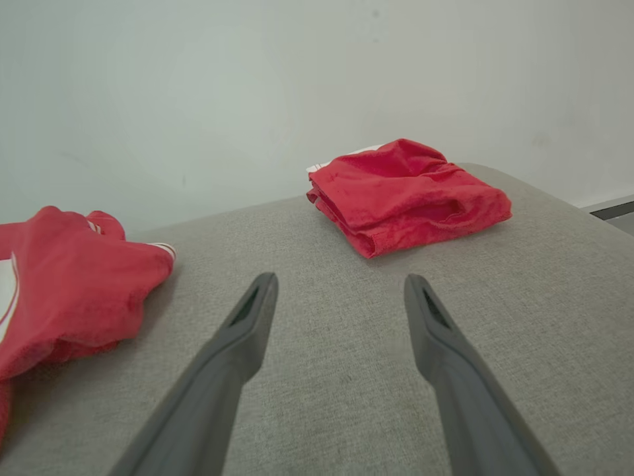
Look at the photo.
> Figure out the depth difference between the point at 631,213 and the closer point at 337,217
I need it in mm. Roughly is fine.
554
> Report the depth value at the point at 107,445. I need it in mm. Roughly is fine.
171
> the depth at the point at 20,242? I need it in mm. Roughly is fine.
235
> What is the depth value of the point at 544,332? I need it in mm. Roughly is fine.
179
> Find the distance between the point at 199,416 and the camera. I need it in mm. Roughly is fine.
66
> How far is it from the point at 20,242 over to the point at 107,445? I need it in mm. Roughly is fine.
155
